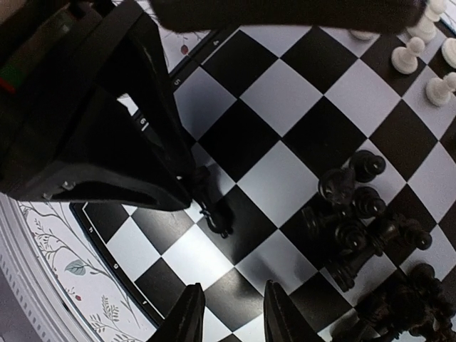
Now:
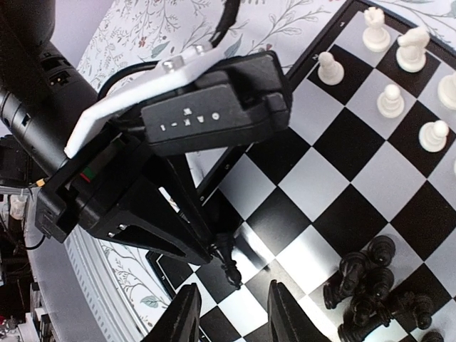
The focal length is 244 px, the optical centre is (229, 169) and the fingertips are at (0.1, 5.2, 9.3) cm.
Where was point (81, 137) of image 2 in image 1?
out of view
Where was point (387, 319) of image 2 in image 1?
[381, 246]
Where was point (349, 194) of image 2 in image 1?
[323, 106]
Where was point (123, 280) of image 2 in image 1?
[44, 245]
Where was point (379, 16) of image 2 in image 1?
out of view
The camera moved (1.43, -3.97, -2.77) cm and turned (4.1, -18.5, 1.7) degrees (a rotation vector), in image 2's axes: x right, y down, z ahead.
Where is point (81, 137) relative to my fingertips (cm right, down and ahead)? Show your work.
In image 1: out of view, so can't triangulate
Estimated depth ≈ 8.5 cm
Right of the camera ≈ -5.9 cm
Down from the camera ≈ -1.3 cm
From the fingertips = (right, down, depth) - fingertips = (-5.9, -1.3, 8.5) - (0.1, 5.2, 9.3) = (-6.0, -6.5, -0.8) cm
Between the fingers? no
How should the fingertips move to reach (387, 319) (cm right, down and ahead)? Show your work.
In image 1: (381, 246)
Lens distortion: too large to triangulate
Estimated depth ≈ 9.1 cm
Right of the camera ≈ 8.2 cm
Down from the camera ≈ 7.8 cm
From the fingertips = (right, down, depth) - fingertips = (8.2, 7.8, 9.1) - (0.1, 5.2, 9.3) = (8.1, 2.6, -0.2) cm
Between the fingers? no
